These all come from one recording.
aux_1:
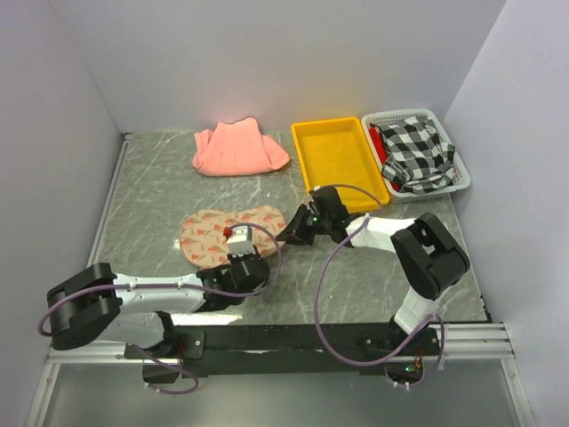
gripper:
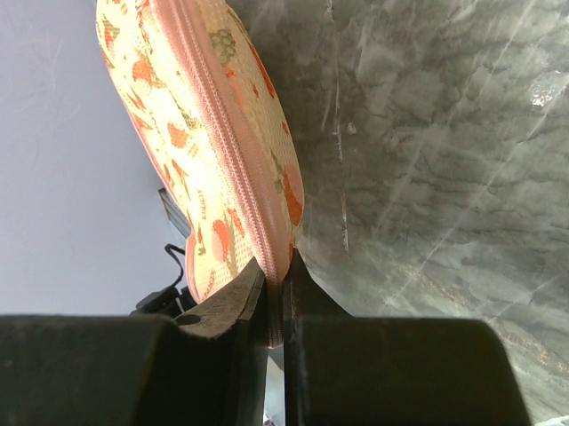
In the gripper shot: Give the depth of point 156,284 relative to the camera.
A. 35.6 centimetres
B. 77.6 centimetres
B
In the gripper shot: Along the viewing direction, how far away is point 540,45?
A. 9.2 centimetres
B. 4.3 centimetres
A
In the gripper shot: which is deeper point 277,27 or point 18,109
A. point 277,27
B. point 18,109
B
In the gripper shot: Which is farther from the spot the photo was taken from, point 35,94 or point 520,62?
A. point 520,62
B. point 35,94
B
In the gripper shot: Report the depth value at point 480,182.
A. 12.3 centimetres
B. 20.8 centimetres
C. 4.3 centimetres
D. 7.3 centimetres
A
